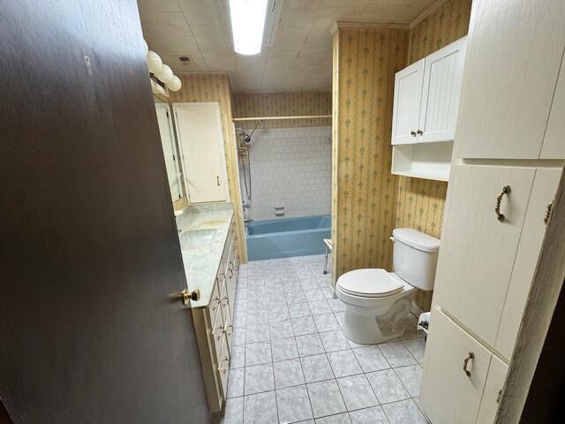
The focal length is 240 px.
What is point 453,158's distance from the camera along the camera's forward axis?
1.02 m

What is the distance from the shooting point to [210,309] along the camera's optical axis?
1248 mm

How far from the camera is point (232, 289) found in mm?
2271

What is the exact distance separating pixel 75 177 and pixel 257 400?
1663mm

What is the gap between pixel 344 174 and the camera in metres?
2.16

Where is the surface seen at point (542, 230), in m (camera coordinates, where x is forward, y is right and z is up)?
(0.72, 0.80, -0.06)

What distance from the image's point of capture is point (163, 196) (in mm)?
815

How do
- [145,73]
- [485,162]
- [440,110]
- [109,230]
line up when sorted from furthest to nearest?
1. [440,110]
2. [485,162]
3. [145,73]
4. [109,230]

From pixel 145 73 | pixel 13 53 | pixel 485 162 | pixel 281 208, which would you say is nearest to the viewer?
pixel 13 53

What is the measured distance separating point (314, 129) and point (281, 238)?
6.27 feet

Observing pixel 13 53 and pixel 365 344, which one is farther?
pixel 365 344

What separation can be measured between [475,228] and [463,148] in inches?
12.6

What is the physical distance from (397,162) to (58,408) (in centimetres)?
228

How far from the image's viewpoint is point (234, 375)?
168cm

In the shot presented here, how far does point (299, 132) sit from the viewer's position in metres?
3.91

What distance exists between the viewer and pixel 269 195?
13.4 ft

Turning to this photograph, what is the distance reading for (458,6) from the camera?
4.85ft

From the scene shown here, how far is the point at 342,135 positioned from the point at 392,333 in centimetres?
171

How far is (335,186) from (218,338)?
1.55 m

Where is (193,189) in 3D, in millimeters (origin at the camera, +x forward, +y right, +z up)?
(2834, -1061, 269)

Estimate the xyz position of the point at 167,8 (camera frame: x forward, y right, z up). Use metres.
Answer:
(1.48, -0.72, 1.27)

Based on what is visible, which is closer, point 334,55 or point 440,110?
point 440,110

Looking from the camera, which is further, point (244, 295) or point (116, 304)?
point (244, 295)
